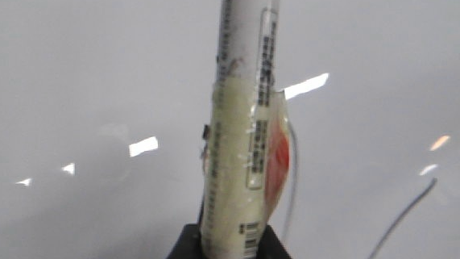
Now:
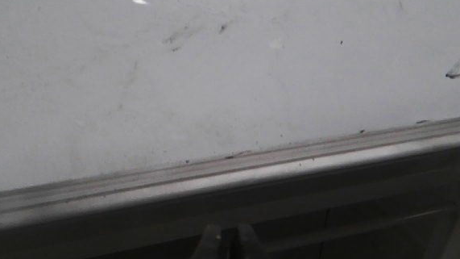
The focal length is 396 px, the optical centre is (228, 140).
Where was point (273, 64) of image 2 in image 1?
out of view
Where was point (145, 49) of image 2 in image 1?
out of view
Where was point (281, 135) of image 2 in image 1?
out of view
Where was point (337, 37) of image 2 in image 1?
out of view
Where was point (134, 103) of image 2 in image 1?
out of view
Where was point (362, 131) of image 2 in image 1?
out of view
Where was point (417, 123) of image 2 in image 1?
out of view
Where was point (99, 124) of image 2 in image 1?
out of view
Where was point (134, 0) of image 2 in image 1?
out of view
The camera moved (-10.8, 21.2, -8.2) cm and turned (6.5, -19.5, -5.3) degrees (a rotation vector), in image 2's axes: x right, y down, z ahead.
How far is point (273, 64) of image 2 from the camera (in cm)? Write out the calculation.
Same point in image 1: out of view, so can't triangulate
Estimated depth ≈ 22.2 cm
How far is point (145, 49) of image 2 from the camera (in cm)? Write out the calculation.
Same point in image 1: out of view, so can't triangulate
Estimated depth ≈ 20.9 cm
